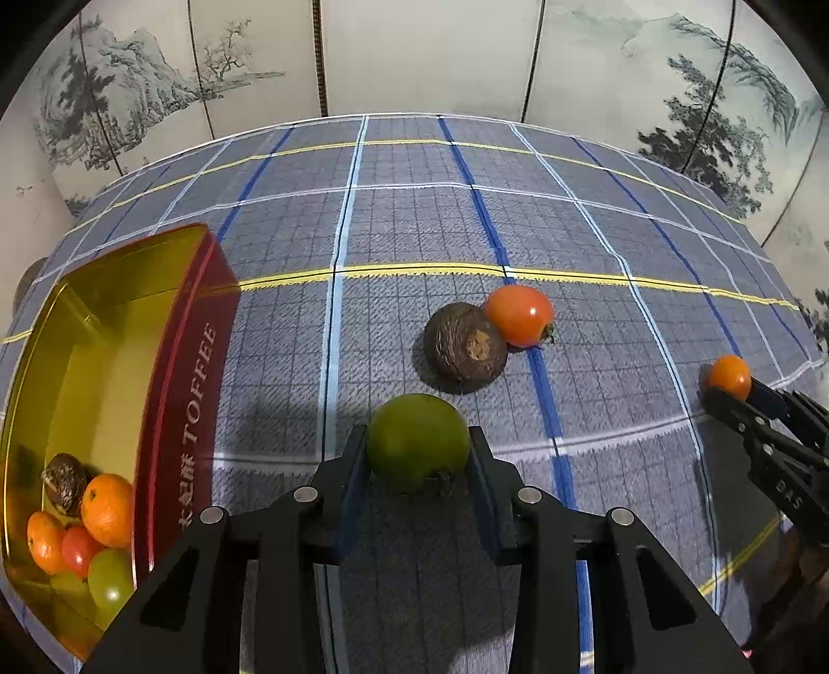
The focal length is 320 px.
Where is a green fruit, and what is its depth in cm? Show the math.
Position in the image: (418, 436)
Edges: (396, 397), (432, 475)
Span in the image = √((432 − 396)² + (475 − 397)²) = 86 px
Physical span ≈ 2.8 cm
Depth = focal length × physical span / span in the image = 320 × 2.8 / 86 = 10.4 cm
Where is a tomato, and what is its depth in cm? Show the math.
Position in the image: (522, 312)
Edges: (502, 286), (541, 340)
Span in the image = √((541 − 502)² + (340 − 286)²) = 67 px
Physical span ≈ 3.2 cm
Depth = focal length × physical span / span in the image = 320 × 3.2 / 67 = 15.3 cm
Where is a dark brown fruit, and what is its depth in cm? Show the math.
Position in the image: (465, 347)
Edges: (434, 313), (493, 380)
Span in the image = √((493 − 434)² + (380 − 313)²) = 89 px
Physical span ≈ 3.8 cm
Depth = focal length × physical span / span in the image = 320 × 3.8 / 89 = 13.7 cm
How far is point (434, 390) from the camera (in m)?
0.146
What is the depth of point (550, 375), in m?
0.152
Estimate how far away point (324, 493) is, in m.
0.076
